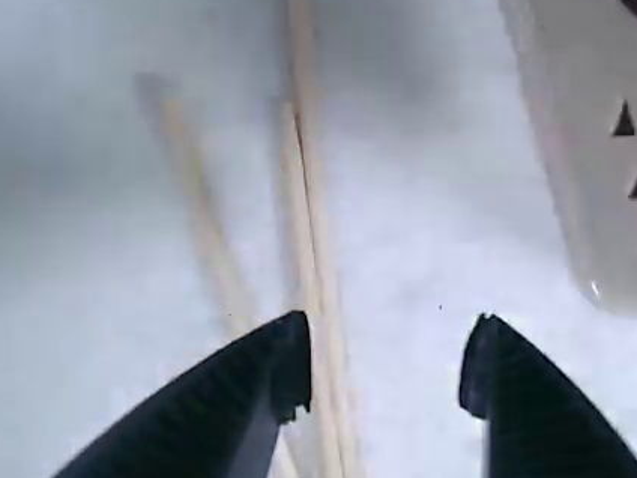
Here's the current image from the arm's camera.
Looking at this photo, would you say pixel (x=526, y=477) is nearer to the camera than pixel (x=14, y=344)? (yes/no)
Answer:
Yes
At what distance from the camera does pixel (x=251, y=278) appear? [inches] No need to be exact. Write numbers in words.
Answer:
Seven inches
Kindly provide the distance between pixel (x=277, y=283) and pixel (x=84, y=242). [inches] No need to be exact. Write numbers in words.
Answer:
Two inches
